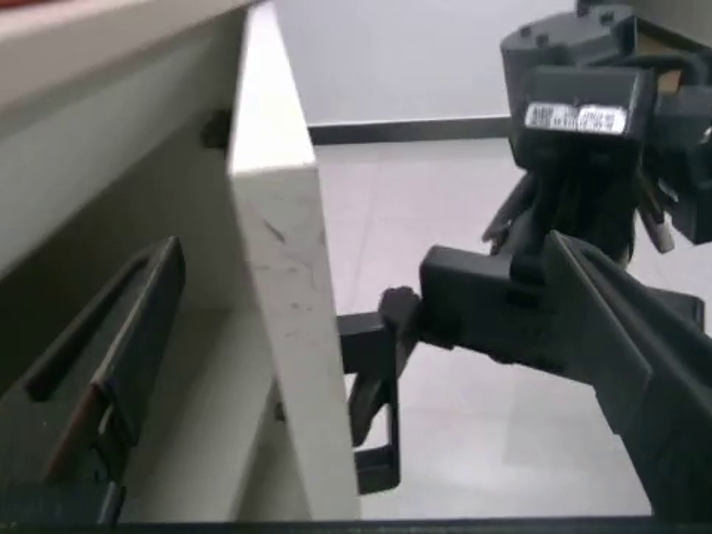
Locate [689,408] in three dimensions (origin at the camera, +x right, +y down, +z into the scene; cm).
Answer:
(5.2, 2.2, 7.9)

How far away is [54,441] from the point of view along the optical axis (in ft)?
0.22

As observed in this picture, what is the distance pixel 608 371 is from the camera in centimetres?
10.0

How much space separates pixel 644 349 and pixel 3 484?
104mm

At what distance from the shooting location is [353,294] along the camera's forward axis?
53.16 inches

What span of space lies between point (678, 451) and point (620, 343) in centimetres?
2.1

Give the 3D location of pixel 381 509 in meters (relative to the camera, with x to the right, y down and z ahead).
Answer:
(0.037, 0.356, 0.711)

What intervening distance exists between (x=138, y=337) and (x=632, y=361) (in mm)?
93

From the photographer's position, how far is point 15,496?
0.193 feet

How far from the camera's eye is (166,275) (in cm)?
11.2

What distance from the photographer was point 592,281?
10.9cm

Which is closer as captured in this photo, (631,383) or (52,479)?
(52,479)

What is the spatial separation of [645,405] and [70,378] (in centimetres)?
10.0

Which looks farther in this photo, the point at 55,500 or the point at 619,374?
the point at 619,374

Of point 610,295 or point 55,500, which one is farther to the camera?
point 610,295

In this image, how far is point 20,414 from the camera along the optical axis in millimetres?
70

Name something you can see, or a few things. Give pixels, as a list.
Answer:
- white label [580, 116]

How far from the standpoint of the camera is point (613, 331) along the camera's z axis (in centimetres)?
9.8
